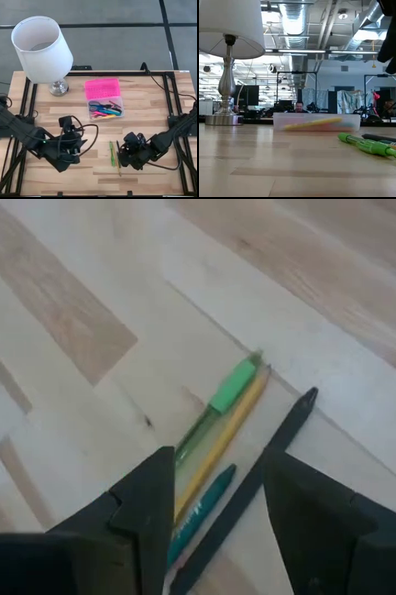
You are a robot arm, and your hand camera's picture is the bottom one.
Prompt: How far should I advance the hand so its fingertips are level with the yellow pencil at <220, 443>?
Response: Approx. 0.093 meters.

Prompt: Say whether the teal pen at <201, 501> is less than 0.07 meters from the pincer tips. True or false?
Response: False.

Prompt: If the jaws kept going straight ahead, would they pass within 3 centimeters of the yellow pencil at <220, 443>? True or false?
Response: False.

